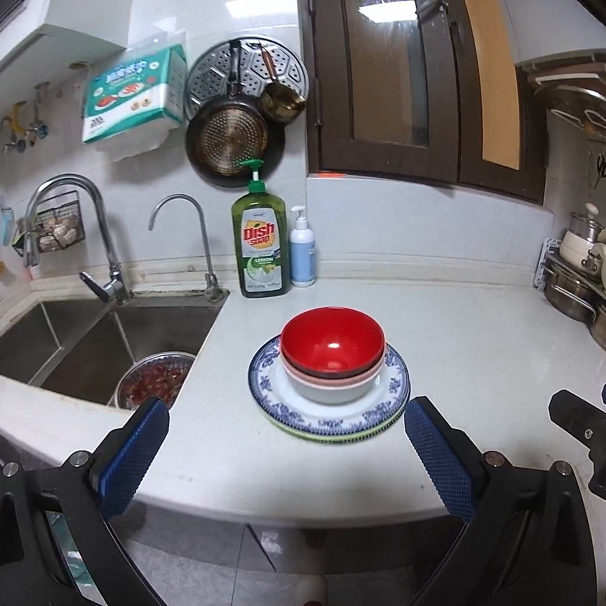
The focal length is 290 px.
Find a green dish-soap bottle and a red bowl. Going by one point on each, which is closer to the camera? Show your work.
Green dish-soap bottle: at (260, 222), depth ≈ 53.8 cm
Red bowl: at (325, 341), depth ≈ 38.0 cm
Compare the depths: 38.0 < 53.8
Closer to the camera: red bowl
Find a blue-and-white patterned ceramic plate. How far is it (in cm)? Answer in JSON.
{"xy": [358, 419], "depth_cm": 31.0}
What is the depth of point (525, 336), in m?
0.447
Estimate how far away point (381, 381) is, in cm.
36.6
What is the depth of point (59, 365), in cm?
46.8
